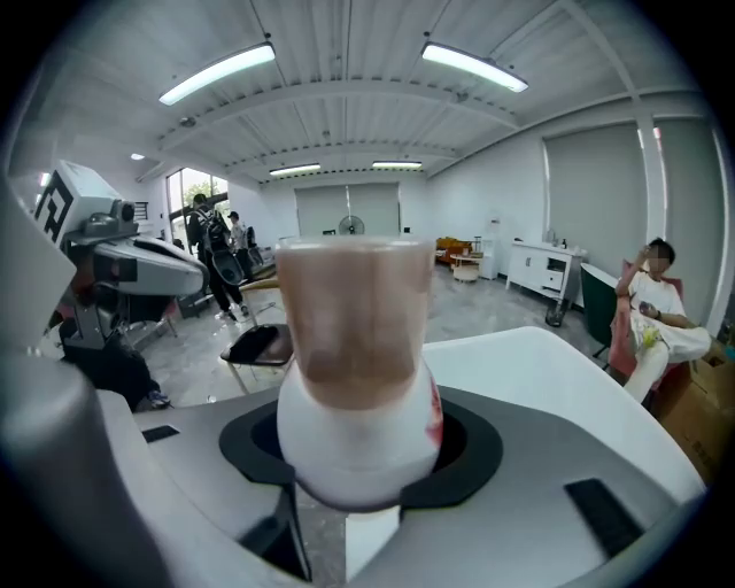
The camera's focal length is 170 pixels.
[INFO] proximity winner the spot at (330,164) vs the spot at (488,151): The spot at (488,151)
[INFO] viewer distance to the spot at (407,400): 0.06 m
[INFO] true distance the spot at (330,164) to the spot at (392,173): 1.91 m
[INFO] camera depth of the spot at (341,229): 4.98 m
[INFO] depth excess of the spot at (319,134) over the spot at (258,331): 1.56 m
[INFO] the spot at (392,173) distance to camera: 4.65 m
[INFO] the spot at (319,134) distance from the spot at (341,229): 2.69 m
